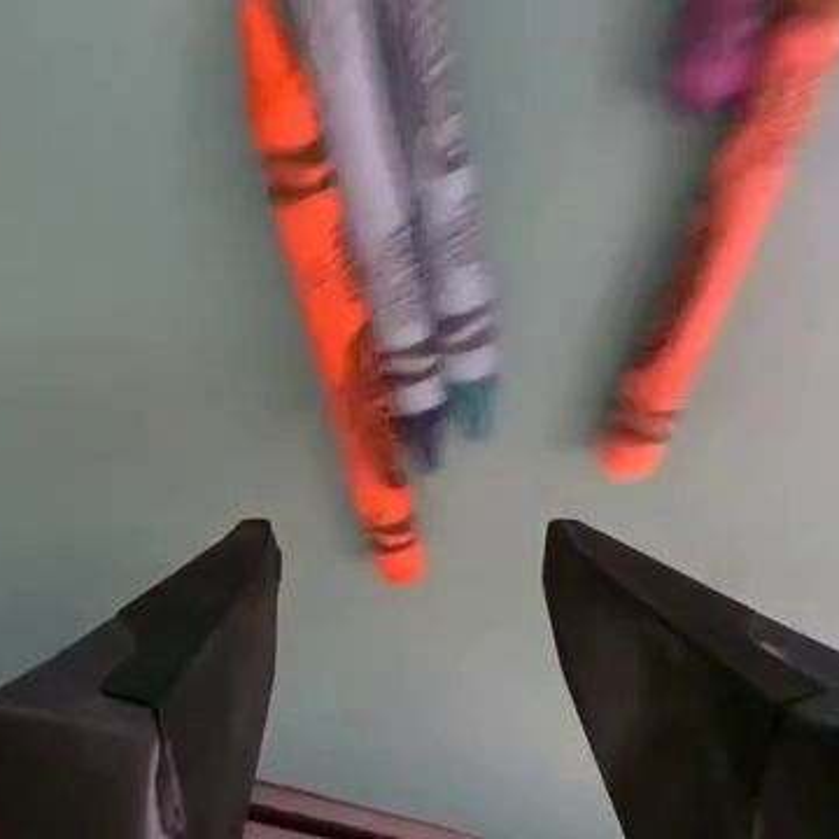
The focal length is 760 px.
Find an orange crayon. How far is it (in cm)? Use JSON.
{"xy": [628, 446], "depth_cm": 14.8}
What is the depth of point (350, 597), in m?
0.163
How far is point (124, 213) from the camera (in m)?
0.106
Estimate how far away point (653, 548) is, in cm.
17.3
